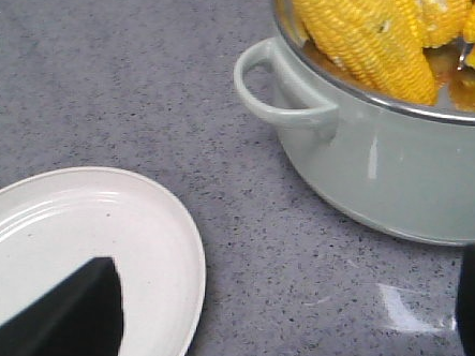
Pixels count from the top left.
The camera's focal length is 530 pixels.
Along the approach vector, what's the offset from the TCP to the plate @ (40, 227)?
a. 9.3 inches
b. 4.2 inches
a.
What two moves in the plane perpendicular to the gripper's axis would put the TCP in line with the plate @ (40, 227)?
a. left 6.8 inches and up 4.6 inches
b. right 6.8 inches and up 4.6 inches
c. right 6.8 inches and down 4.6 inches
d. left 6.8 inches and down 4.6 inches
d.
